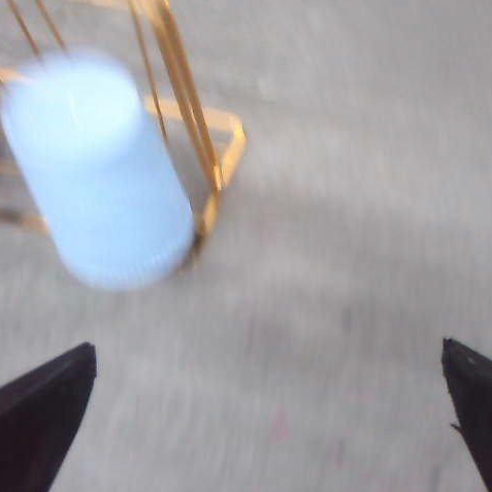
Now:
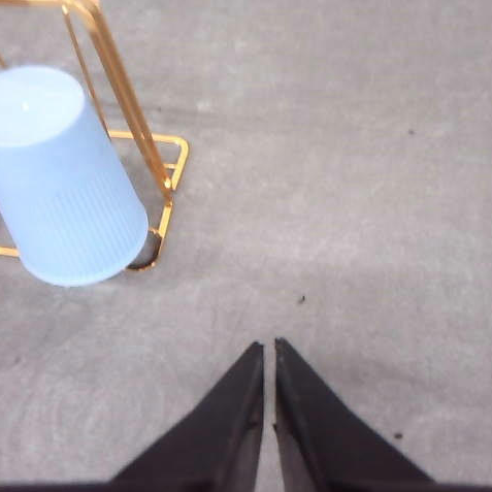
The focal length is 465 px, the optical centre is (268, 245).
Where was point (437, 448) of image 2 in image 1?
out of view
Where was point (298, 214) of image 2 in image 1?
[355, 221]
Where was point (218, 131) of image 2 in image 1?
[276, 114]
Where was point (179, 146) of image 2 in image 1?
[233, 128]
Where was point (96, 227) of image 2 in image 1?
[137, 229]
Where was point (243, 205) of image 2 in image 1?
[296, 204]
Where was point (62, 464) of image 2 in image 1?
[82, 464]
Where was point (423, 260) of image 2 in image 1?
[491, 293]
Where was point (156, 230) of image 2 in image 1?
[199, 221]
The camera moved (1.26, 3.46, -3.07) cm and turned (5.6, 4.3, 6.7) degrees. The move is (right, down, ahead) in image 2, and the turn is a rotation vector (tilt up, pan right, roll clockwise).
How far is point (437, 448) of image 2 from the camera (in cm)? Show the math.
Match in image 1: out of view, so can't triangulate
Depth by eye ≈ 27.5 cm
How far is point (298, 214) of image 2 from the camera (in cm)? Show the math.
Match in image 1: (355, 221)
Lens distortion: small
With the camera's turn undone = (355, 221) rotated by (-5.6, -4.3, -6.7) degrees = (319, 259)
Parallax in y = 259 - 214 = 45 px
Pixels from centre = 259 - 245 = 14 px
Depth = (focal length * move down - pixels from centre * move ahead) / parallax = (465 * 3.46 - 14 * (-3.07)) / 45 = (1608.9 - (-42.98)) / 45 = 1651.88 / 45 = 36.7 cm
